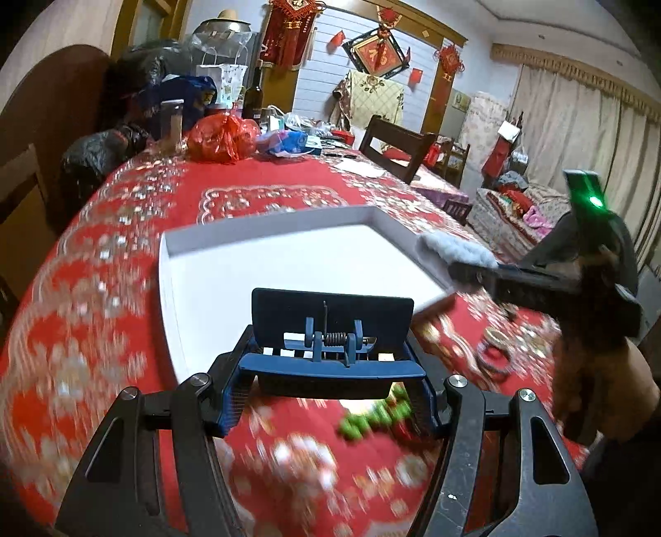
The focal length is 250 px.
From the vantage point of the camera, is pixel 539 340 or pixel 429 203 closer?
pixel 539 340

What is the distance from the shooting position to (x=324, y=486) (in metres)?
0.129

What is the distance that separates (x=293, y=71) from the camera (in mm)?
2056

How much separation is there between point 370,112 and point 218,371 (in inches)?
123.84

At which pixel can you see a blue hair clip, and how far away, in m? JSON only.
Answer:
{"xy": [333, 326], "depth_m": 0.095}

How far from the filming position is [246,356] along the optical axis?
0.269ft

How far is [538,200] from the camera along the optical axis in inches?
86.27

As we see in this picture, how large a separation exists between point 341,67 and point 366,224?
9.125 ft

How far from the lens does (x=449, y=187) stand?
7.035 ft

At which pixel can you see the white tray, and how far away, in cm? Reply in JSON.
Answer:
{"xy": [265, 264], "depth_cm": 30.2}

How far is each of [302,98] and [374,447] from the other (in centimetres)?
296.5

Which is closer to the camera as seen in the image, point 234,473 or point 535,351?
point 234,473

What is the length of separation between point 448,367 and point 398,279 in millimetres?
136

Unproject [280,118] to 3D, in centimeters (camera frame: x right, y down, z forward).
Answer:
(-18.8, -61.6, 89.3)

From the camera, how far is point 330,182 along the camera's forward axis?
0.584 meters

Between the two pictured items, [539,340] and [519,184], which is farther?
[519,184]

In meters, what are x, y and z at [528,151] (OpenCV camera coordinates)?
(2.679, -1.575, 2.311)

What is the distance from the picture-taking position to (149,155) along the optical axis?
0.595 m

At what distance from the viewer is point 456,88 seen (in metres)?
2.619
